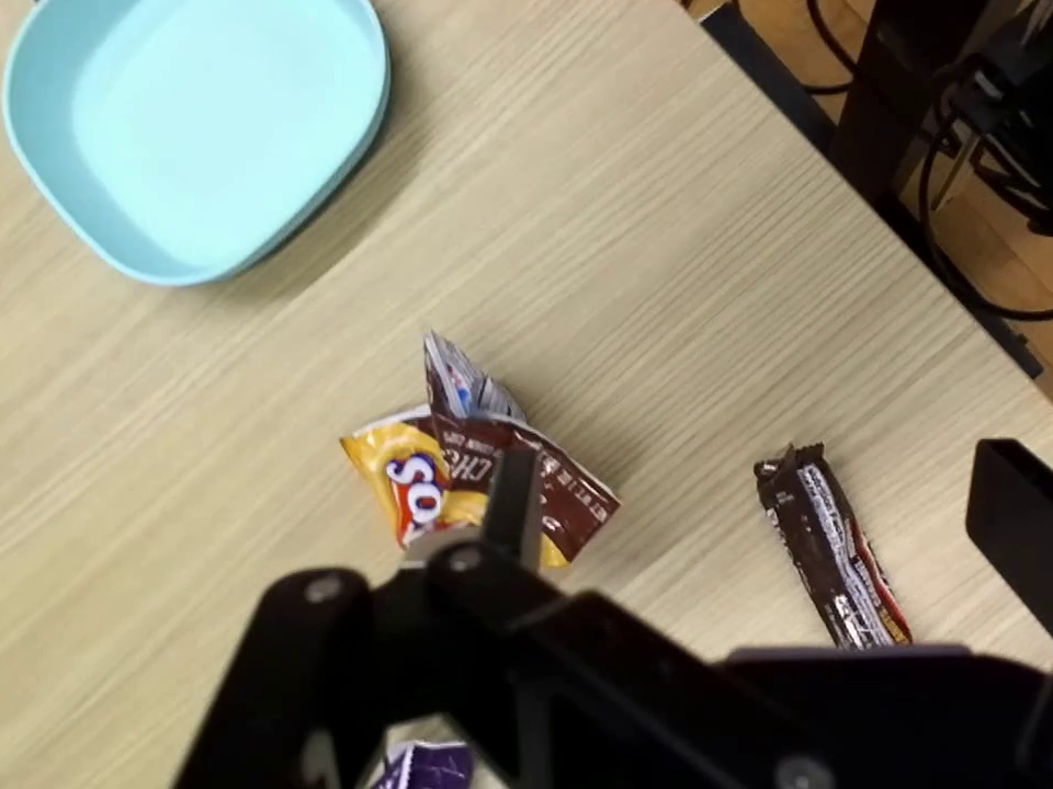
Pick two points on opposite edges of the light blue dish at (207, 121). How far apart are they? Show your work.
Physical size ≈ 18.9 cm
Edges: (10, 143), (373, 143)
Apparent size = 373 − 10 = 363 px
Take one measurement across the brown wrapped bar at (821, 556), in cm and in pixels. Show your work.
Physical size ≈ 3.3 cm
Edges: (797, 568), (864, 537)
Apparent size = √((864 − 797)² + (568 − 537)²) = 74 px
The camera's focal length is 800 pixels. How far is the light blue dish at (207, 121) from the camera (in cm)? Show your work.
Depth = focal length × physical size / apparent size = 800 × 18.9 / 363 = 41.7 cm
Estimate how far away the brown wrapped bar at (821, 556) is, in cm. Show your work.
Depth = focal length × physical size / apparent size = 800 × 3.3 / 74 = 35.7 cm
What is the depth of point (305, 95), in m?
0.420
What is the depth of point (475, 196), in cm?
40.3
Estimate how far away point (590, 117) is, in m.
0.397
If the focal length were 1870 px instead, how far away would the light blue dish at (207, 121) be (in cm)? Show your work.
Depth = focal length × physical size / apparent size = 1870 × 18.9 / 363 = 97.4 cm
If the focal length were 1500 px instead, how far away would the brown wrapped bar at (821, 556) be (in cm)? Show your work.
Depth = focal length × physical size / apparent size = 1500 × 3.3 / 74 = 66.9 cm
